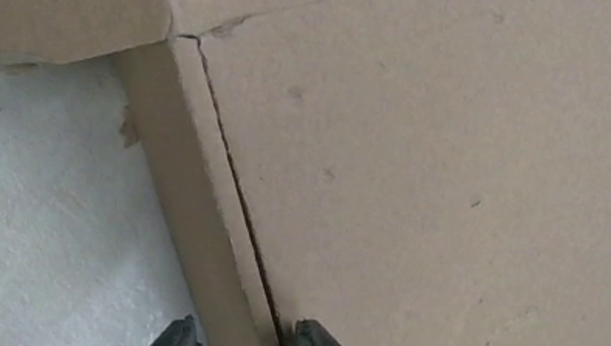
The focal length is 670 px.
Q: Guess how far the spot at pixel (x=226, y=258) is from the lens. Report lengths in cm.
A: 15.1cm
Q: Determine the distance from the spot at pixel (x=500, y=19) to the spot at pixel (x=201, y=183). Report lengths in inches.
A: 3.3in
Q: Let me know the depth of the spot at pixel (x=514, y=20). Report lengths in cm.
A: 16.9cm
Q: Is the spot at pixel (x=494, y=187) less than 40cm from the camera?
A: yes
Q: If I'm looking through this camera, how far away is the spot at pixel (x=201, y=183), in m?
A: 0.146m
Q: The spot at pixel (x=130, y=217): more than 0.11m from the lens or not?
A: yes
